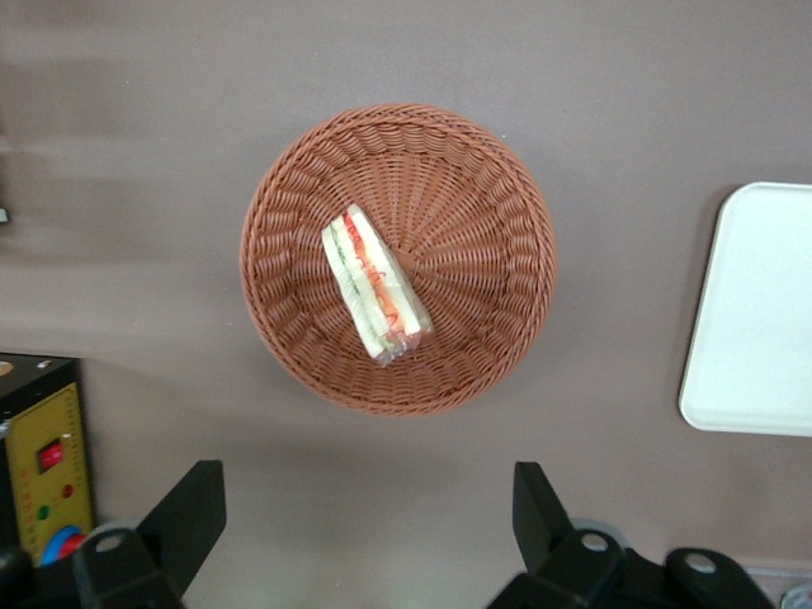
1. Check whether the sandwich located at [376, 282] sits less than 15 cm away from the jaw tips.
no
